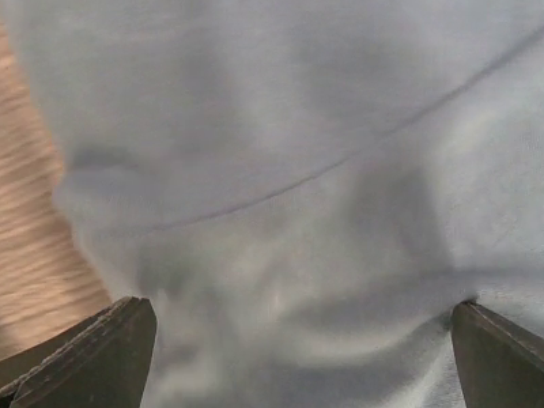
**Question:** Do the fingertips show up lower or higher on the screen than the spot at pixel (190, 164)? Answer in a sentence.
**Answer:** In the photo, the fingertips appear lower than the spot at pixel (190, 164).

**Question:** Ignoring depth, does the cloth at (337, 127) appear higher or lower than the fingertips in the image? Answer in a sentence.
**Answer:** The cloth at (337, 127) is higher in the image.

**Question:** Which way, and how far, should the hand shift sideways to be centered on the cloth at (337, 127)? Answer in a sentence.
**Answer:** I'd say 1.0 centimeters to the right.

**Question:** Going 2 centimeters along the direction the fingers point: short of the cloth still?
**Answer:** yes

